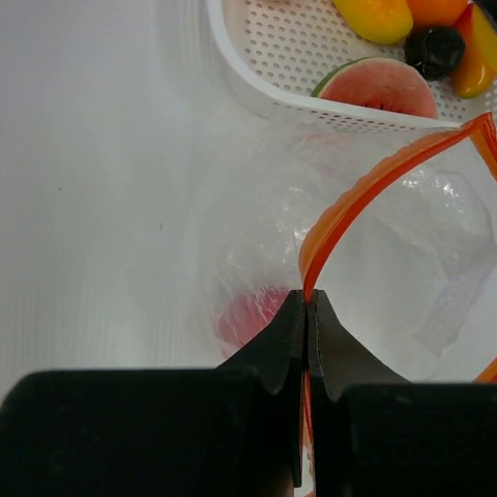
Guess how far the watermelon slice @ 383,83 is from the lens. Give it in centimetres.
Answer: Approximately 40.8 cm.
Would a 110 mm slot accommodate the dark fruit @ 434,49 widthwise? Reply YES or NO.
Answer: YES
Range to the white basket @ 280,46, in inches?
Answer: Approximately 16.3 in.
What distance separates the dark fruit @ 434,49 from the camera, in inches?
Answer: I'd estimate 16.5 in.
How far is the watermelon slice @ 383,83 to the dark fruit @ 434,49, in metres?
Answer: They're about 0.069 m apart.
